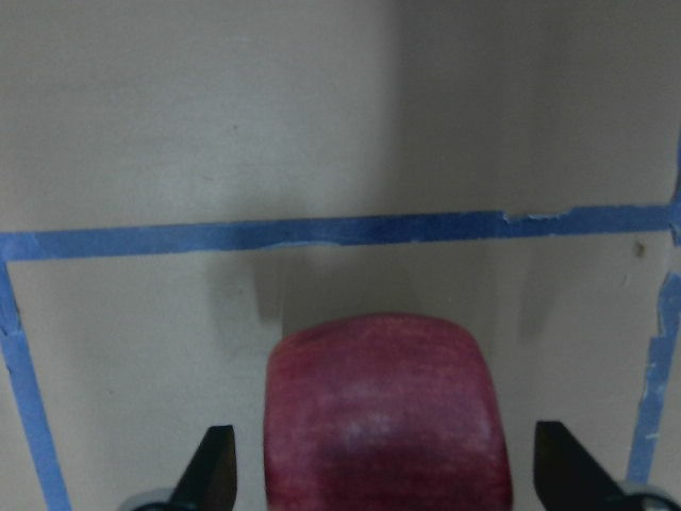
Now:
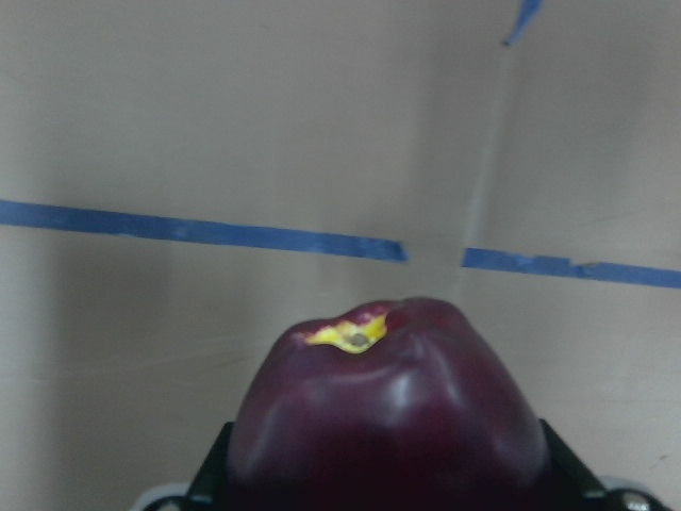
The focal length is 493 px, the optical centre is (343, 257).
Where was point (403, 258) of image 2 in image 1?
out of view
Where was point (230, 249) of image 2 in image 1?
out of view
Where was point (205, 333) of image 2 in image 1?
out of view
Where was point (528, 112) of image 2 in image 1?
out of view
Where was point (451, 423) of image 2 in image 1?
out of view
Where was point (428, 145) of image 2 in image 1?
out of view
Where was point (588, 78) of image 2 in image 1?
out of view
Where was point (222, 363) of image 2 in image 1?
out of view
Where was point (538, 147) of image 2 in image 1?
out of view
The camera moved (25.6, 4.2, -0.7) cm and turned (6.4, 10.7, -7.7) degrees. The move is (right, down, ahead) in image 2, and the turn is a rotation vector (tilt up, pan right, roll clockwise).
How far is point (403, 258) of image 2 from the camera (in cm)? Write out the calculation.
In image 1: out of view, so can't triangulate
Estimated depth ≈ 23.5 cm
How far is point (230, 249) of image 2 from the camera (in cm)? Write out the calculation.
In image 1: out of view, so can't triangulate
Estimated depth ≈ 22.0 cm
